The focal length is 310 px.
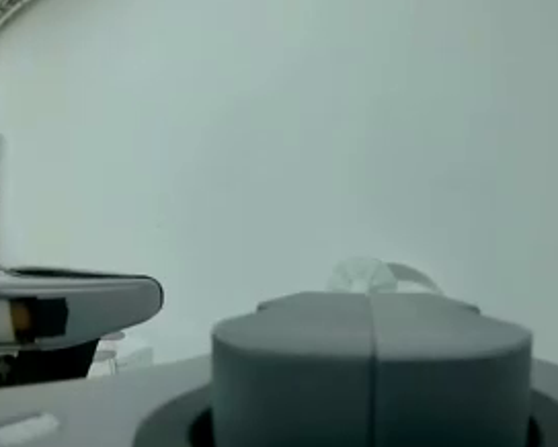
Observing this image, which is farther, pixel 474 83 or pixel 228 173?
pixel 228 173

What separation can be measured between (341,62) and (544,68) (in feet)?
1.615

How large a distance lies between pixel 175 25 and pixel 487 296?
1.232 meters

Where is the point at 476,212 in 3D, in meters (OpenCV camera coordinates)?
(0.410, -0.017, 0.557)

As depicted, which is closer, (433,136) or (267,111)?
(433,136)

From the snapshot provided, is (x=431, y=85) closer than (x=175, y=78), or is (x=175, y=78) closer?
(x=431, y=85)

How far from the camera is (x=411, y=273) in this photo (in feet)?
1.946

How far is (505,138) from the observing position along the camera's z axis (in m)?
0.520

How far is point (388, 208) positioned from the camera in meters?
0.647

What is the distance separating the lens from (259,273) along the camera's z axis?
31.59 inches

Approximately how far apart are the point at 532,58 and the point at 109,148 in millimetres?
1328

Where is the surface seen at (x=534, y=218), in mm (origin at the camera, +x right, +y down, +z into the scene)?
(523, 1, 500)

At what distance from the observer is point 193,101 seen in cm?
90.3

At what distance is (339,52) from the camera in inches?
27.24

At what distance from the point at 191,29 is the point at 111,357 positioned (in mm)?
980

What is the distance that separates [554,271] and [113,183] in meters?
1.316

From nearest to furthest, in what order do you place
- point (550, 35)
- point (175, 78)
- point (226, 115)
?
point (550, 35) → point (226, 115) → point (175, 78)

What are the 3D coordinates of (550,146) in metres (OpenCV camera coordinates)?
(0.565, -0.156, 0.474)

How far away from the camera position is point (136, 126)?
1025mm

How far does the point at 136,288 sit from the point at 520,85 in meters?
0.757

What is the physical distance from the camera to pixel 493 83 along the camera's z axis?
52.5 centimetres

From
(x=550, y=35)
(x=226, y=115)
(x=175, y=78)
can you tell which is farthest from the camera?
(x=175, y=78)

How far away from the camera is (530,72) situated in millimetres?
483
